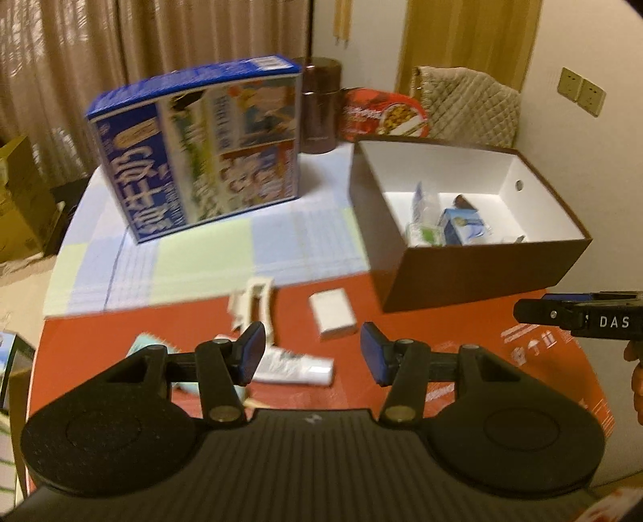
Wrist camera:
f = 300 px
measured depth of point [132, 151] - 0.310 meters
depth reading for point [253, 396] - 0.286 meters
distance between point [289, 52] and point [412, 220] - 1.230 meters
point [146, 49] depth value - 0.948 meters
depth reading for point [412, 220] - 0.478 meters
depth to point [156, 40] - 0.941 meters
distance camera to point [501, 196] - 0.534 meters
